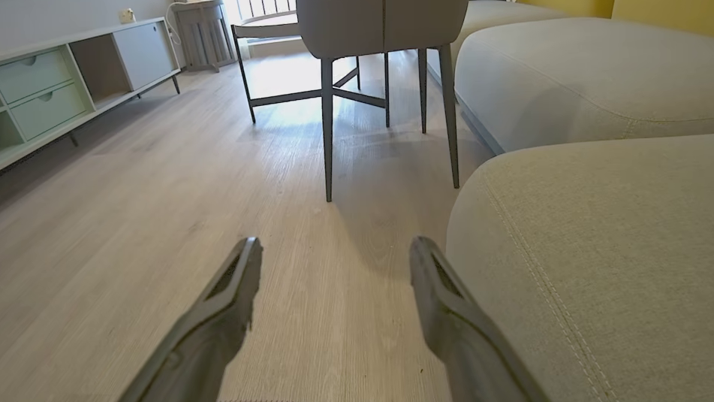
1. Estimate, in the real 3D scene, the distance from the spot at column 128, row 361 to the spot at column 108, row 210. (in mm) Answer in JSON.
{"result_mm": 760}
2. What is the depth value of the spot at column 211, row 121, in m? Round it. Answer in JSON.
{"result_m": 2.03}
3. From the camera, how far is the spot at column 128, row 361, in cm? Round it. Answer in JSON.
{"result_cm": 71}
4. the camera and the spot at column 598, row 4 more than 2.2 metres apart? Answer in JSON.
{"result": false}
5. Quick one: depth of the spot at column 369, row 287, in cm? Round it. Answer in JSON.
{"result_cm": 82}
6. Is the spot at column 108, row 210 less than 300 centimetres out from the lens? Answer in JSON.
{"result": true}
